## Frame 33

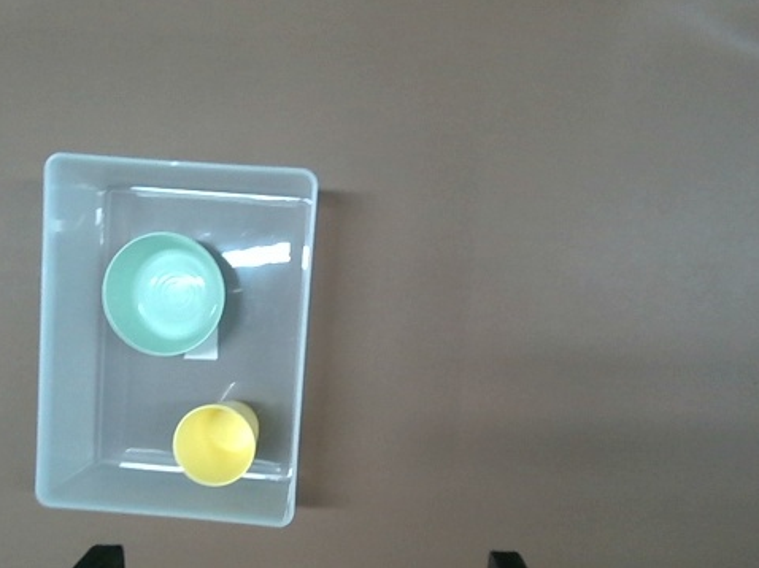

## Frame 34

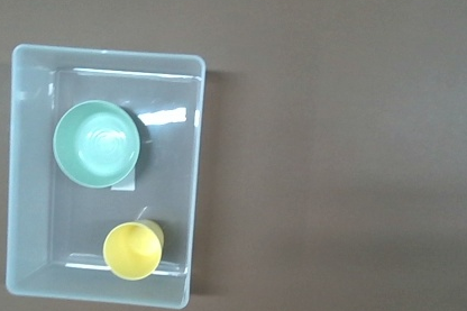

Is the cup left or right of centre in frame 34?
left
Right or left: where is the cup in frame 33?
left
